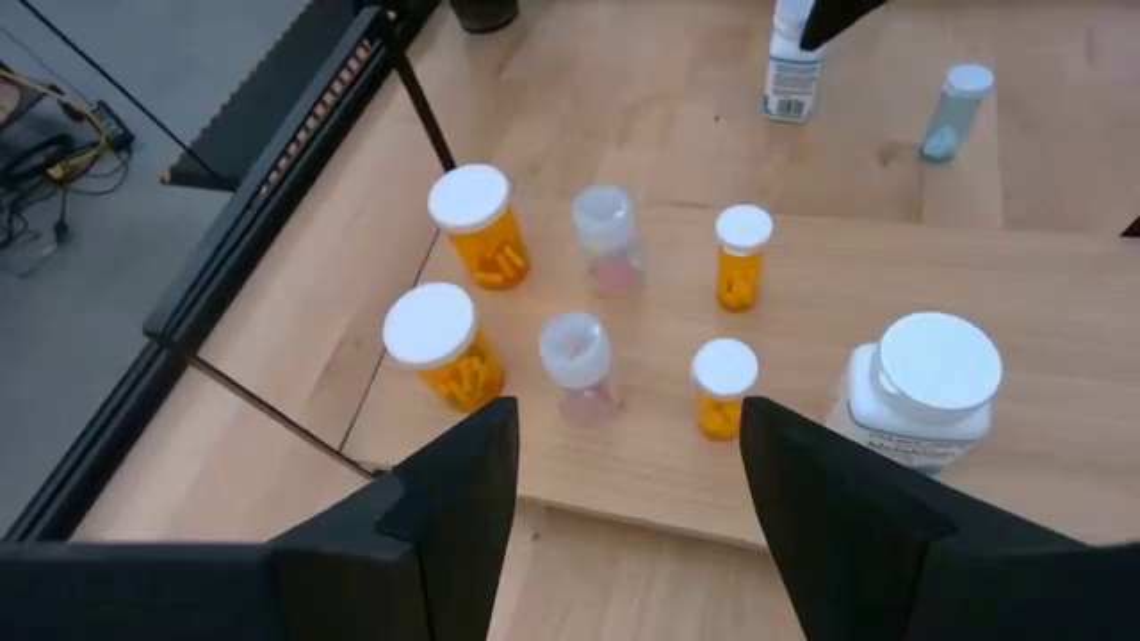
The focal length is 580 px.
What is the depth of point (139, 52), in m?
2.533
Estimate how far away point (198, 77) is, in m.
2.352
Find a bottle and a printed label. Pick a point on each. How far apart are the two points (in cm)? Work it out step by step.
Bottle: at (920, 381), depth ≈ 20.0 cm
Printed label: at (793, 77), depth ≈ 41.7 cm
Offset in the image plane ≈ 20.4 cm
Depth offset = 41.7 - 20.0 = 21.7 cm
Distance = sqrt(offset in the image plane^2 + depth offset^2) = sqrt(20.4^2 + 21.7^2) = 29.8 cm
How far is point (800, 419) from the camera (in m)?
0.092
